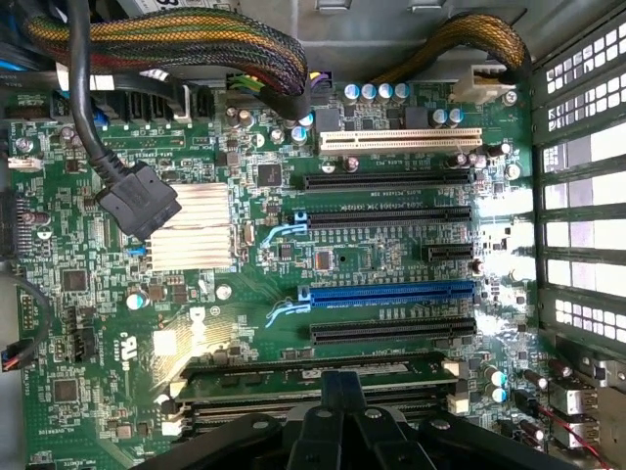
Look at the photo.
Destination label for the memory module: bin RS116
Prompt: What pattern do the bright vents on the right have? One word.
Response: Grid

Prompt: the depth at the ram near (255, 378)? Use inches. Round it. Digits only.
Response: 8

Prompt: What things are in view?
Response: Motherboard, expansion slots, heatsink, memory, cables, gripper

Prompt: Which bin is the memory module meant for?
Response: Bin RS116

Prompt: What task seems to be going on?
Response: Working inside a computer

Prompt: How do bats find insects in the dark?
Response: Many bats use echolocation, listening for echoes of their calls.

